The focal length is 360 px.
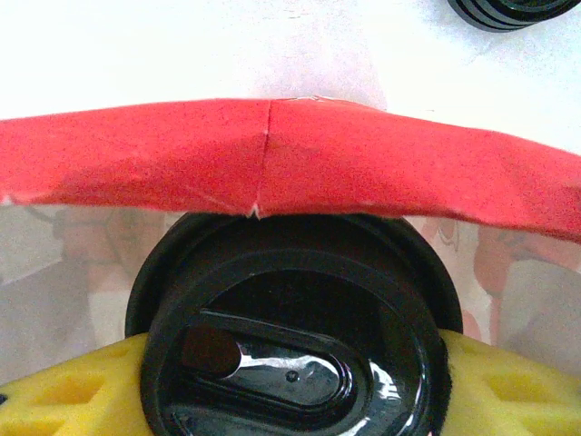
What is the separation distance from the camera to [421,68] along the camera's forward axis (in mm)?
267

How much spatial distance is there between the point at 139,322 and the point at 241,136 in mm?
60

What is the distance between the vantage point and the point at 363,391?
0.081 m

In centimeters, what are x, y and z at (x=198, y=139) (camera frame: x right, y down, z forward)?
(-1.5, -1.4, 6.1)

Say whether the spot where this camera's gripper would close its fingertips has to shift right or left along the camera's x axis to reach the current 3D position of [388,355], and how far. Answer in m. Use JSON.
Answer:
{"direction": "right", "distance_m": 0.021}

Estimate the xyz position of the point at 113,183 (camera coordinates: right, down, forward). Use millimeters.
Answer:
(-29, -6, 60)

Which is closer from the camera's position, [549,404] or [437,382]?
[549,404]

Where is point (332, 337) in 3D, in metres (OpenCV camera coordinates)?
(0.010, 0.027, 0.080)

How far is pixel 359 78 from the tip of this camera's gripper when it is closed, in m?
0.236

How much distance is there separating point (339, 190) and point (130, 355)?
0.192ft

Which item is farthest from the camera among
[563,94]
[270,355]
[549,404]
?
[563,94]

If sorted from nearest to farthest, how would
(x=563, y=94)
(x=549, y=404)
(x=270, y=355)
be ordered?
(x=549, y=404)
(x=270, y=355)
(x=563, y=94)

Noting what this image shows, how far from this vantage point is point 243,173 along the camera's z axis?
0.204ft

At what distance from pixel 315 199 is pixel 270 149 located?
0.038ft

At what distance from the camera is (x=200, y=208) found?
0.062 meters

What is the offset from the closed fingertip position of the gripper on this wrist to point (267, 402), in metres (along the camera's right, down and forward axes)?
(-0.006, 0.008, -0.009)

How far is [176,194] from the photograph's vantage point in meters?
0.061

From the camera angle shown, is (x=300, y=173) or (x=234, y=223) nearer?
(x=300, y=173)

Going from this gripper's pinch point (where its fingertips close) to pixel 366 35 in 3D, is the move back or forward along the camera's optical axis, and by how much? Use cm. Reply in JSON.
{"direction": "forward", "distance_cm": 17.0}

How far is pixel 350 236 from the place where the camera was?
0.079 metres

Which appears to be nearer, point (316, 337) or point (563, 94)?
point (316, 337)

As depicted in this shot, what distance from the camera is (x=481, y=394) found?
0.064 m

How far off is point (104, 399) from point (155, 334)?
0.014 meters

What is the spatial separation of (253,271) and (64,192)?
0.037m

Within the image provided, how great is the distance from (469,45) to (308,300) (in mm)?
266

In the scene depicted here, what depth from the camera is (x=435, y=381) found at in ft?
0.265

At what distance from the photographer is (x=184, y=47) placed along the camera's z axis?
277 millimetres
